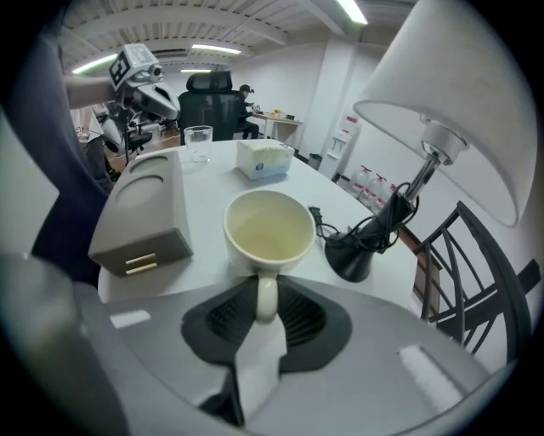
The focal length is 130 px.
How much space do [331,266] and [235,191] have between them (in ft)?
0.79

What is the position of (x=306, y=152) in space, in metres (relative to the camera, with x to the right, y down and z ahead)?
(0.807, -1.329, 2.587)

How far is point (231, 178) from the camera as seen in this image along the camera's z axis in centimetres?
31.5

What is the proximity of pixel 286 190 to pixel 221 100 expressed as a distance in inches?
35.75

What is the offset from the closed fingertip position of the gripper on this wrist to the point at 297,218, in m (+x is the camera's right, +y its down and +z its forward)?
(0.037, -0.048, 0.025)

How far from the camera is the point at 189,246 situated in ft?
0.48

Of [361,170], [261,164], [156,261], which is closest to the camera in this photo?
[156,261]

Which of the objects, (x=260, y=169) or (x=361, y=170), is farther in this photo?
(x=361, y=170)

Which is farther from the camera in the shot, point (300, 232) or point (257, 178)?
point (257, 178)

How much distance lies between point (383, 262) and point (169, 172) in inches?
17.06

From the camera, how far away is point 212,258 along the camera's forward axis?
166mm

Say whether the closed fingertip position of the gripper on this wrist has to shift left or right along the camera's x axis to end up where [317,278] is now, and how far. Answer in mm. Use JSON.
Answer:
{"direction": "right", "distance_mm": 77}

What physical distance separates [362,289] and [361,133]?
257.6 cm

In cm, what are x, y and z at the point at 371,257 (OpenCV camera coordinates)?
(16.3, 7.0, 16.6)

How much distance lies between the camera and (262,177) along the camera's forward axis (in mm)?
327

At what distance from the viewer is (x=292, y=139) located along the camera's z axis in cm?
296.1

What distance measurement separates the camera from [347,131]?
5.488ft

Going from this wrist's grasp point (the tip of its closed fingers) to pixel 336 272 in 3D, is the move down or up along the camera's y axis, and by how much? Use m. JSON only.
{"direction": "down", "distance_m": 0.041}

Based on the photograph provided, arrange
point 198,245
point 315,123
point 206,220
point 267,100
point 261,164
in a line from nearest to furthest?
point 198,245 → point 206,220 → point 261,164 → point 315,123 → point 267,100

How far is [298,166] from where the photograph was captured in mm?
434

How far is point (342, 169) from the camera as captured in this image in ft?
7.29

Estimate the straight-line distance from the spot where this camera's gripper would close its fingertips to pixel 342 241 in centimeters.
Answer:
14.6

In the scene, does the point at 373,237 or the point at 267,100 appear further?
the point at 267,100

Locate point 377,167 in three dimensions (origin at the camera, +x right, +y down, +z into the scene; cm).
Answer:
(182.1, -77.9, 170.4)

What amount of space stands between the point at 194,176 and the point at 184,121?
2.763ft

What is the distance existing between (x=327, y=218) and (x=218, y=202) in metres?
0.23

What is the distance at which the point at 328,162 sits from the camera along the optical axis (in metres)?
2.09
